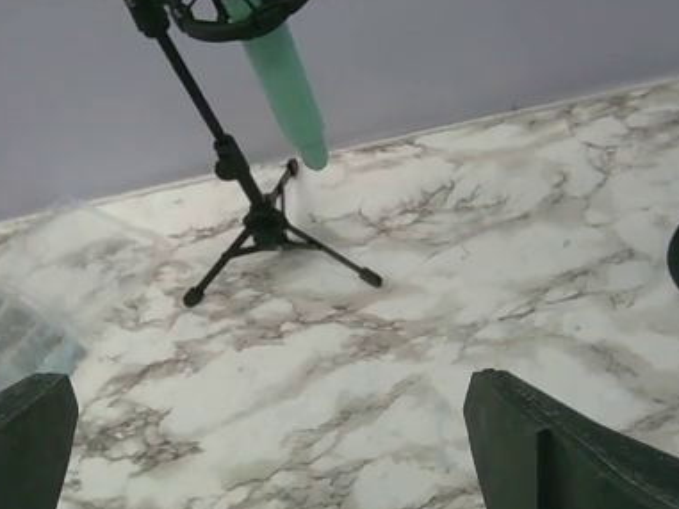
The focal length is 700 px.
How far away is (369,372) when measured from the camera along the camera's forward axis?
603mm

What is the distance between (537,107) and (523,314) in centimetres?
24.2

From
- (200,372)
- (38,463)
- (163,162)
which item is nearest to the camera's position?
(38,463)

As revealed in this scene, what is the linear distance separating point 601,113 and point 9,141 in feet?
2.061

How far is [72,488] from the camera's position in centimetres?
61.4

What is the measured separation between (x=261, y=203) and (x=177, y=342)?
0.163 m

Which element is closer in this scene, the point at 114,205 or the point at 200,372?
the point at 200,372

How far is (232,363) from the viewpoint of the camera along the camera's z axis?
0.648 m

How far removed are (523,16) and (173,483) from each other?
0.521m

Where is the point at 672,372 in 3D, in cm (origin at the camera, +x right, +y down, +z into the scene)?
(25.0, 9.0, 53.5)

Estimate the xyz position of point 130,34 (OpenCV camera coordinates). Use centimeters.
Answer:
(-19.8, -20.8, 66.3)

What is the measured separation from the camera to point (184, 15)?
0.436 meters

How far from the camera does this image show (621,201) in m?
0.636

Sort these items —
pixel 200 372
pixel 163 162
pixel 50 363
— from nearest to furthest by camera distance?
1. pixel 200 372
2. pixel 50 363
3. pixel 163 162

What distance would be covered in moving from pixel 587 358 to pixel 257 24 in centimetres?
35.5

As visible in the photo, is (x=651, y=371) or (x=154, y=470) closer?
(x=651, y=371)

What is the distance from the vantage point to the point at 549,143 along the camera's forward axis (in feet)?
2.287

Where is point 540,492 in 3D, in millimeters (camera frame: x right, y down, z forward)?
(31, 37, 107)

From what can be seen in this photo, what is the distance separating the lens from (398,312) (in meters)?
0.631

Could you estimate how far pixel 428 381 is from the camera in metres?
0.584

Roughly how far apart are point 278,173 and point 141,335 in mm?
233

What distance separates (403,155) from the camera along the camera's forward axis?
74.2cm

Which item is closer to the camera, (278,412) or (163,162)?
(278,412)
